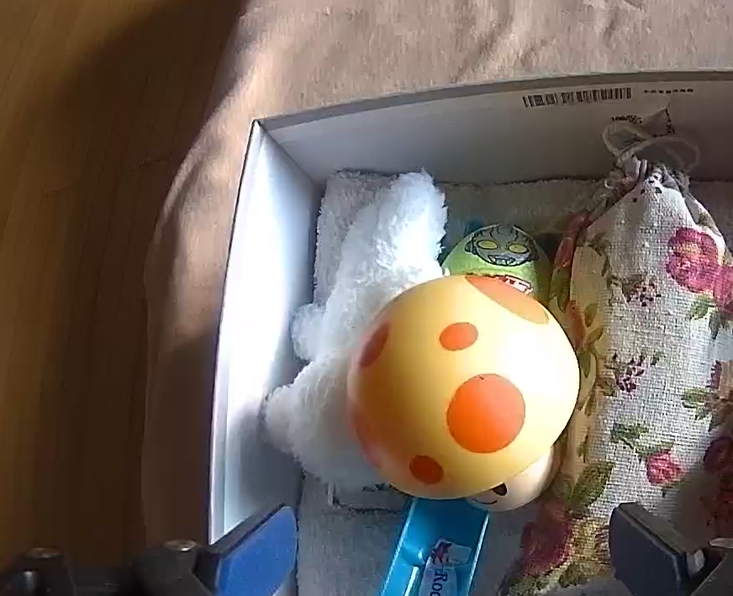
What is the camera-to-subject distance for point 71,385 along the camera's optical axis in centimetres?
83.7

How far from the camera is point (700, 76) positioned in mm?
182

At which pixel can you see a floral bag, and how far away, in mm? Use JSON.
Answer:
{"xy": [637, 340], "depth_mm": 173}

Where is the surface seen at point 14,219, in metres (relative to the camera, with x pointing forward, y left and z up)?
(1.015, 0.652, 0.156)

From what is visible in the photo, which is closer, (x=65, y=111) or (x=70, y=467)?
(x=70, y=467)

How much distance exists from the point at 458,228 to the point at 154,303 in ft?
0.718

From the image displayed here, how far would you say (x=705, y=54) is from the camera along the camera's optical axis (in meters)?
0.307

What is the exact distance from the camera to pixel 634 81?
191mm

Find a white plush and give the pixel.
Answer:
(368, 308)

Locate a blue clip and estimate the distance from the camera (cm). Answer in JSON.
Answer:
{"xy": [423, 593], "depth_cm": 18.1}

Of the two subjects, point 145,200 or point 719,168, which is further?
point 145,200

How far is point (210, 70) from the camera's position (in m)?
0.928

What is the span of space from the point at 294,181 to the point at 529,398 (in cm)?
15.6

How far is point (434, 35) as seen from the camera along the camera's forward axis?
1.227 feet

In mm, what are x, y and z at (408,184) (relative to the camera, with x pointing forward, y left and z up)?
(233, -15, 43)

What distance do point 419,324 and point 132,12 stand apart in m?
1.205

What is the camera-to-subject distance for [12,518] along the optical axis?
2.688ft

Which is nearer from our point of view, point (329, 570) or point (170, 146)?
point (329, 570)

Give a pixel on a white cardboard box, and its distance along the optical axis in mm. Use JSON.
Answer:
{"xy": [234, 290], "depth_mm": 223}

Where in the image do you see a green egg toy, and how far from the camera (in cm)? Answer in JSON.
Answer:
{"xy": [493, 256], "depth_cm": 21.9}

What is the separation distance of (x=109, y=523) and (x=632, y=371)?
769 mm

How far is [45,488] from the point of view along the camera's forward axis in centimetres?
80.6
